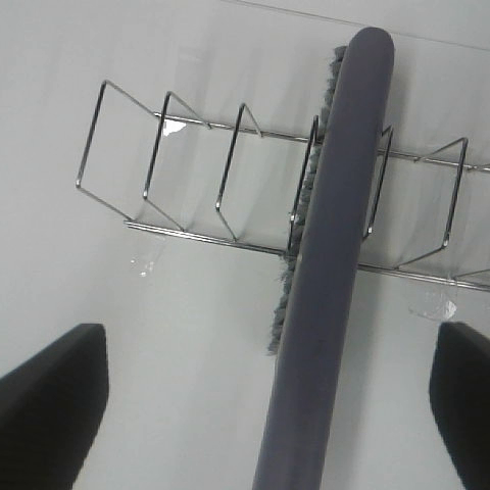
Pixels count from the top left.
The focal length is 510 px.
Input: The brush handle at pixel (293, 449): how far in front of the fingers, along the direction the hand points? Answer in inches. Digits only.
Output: 3.1
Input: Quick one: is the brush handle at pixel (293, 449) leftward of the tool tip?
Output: No.
